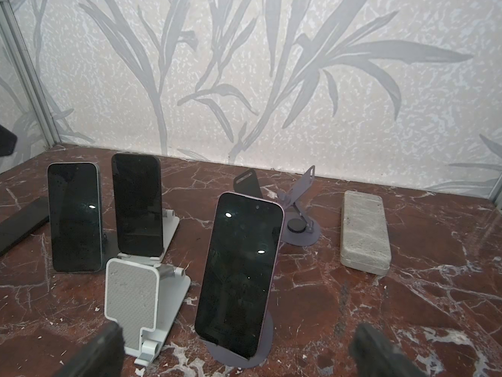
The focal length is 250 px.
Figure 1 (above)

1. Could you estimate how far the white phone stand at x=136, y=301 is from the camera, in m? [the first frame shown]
0.270
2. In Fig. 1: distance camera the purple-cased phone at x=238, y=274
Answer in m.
0.255
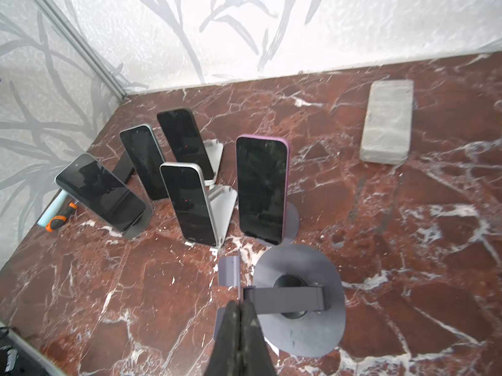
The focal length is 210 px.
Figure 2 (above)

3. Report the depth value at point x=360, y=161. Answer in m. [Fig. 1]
0.628
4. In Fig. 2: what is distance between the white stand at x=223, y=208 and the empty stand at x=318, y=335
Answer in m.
0.272
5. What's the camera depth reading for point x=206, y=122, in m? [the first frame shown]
0.666
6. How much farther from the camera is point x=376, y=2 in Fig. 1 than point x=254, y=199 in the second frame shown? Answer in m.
0.186
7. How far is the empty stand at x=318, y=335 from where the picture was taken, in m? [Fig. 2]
0.167
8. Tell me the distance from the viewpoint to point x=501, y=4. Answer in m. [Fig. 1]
0.451
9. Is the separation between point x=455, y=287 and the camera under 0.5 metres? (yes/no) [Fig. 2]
yes
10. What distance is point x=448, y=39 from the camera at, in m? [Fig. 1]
0.488
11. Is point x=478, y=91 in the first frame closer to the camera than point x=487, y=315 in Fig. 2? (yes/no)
no
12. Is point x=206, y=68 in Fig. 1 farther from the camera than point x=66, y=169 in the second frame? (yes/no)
yes
